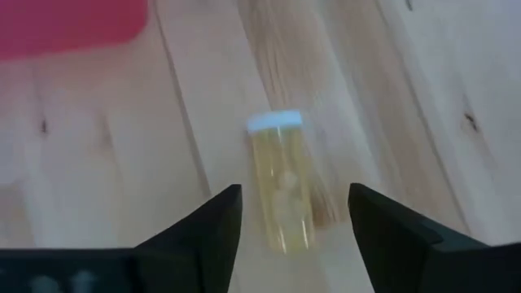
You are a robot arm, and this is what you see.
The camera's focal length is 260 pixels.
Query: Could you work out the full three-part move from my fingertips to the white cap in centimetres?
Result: left by 0.3, then up by 2.0, then forward by 4.1
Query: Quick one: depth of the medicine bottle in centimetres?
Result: 13.9
